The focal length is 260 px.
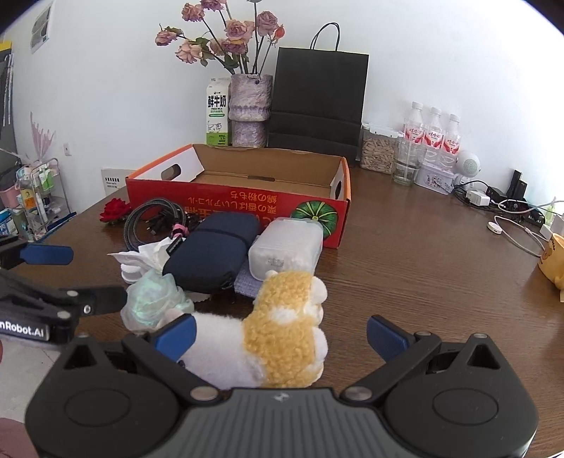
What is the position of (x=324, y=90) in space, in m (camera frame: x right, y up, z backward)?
(0.111, 0.435, -0.589)

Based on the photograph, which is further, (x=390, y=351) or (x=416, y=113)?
(x=416, y=113)

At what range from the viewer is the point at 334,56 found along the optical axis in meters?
0.533

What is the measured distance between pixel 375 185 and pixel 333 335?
17.81 inches

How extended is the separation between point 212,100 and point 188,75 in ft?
0.728

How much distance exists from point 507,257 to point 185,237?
0.566 m

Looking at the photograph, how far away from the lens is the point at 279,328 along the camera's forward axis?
0.540 feet

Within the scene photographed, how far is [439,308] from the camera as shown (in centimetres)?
26.2

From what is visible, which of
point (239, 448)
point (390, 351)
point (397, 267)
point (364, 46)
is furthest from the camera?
point (364, 46)

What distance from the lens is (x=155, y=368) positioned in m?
0.063

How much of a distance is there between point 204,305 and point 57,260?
0.158m

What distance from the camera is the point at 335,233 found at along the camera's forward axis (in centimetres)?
32.8

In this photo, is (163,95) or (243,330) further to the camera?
(163,95)

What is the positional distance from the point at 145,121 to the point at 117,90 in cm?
25.4

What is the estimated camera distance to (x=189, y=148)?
50.6cm

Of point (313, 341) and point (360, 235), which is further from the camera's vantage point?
point (360, 235)

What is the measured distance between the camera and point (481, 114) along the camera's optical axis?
1.772ft

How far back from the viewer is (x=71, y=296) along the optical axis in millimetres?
109

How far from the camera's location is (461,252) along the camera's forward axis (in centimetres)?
36.8

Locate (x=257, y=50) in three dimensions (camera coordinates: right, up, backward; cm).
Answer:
(-6.6, 54.4, -54.0)

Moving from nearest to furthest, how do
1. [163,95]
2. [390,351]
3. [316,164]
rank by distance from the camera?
[390,351] → [316,164] → [163,95]

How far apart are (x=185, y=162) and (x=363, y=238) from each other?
1.236ft

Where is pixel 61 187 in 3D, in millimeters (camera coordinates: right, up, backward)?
(-1522, 459, -1278)
